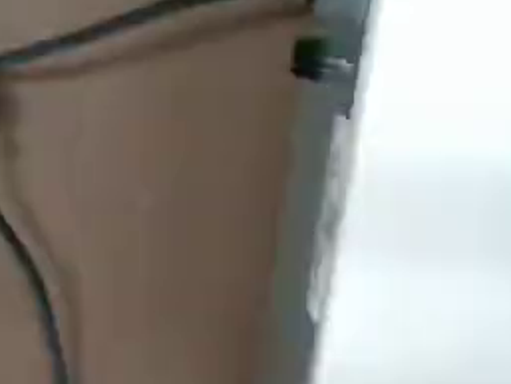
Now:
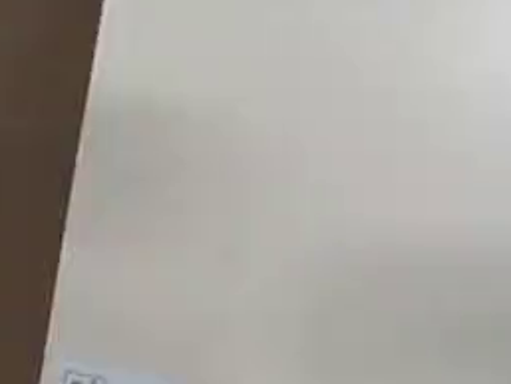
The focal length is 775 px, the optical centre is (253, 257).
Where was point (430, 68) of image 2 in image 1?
out of view
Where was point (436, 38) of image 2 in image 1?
out of view
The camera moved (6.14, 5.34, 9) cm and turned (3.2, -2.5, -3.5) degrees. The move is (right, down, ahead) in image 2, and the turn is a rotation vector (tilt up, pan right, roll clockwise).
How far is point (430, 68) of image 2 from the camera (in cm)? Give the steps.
Same point in image 1: out of view, so can't triangulate
Depth ≈ 13.2 cm
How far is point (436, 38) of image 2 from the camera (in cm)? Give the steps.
Same point in image 1: out of view, so can't triangulate
Depth ≈ 13.1 cm
